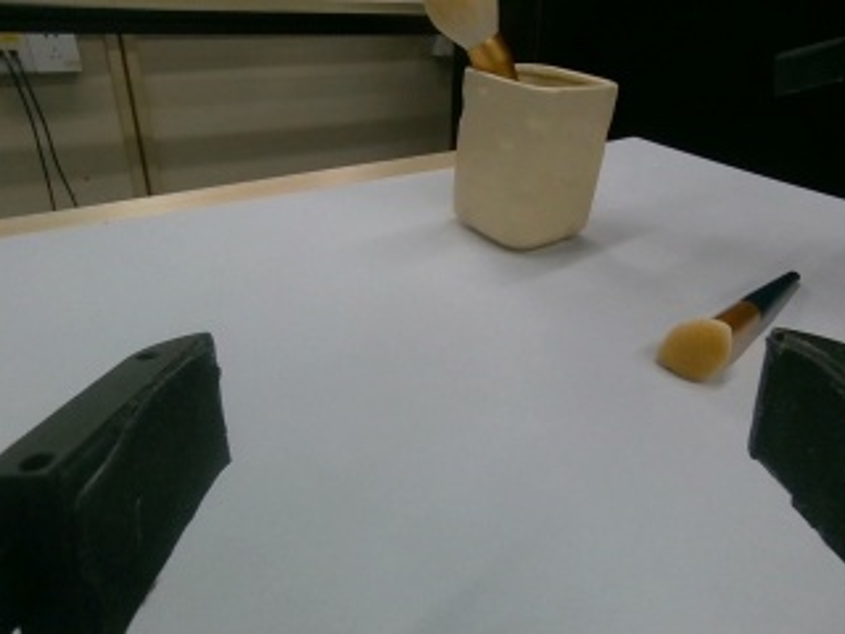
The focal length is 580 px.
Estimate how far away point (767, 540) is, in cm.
20.4
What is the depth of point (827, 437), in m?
0.075
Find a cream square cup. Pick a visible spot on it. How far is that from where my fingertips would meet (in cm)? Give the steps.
Where the fingertips would meet: pixel (480, 355), depth: about 11.4 cm
Cream square cup: pixel (532, 157), depth: about 35.6 cm
Ahead = object depth - fingertip depth = 35.6 - 11.4 = 24.2 cm
Right of the fingertips: about 5.3 cm
Down from the fingertips: about -10.7 cm
Straight-line distance = sqrt(ahead^2 + right^2 + down^2) = sqrt(24.2^2 + 5.3^2 + (-10.7)^2) = 27.0 cm
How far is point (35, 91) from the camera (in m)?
1.175
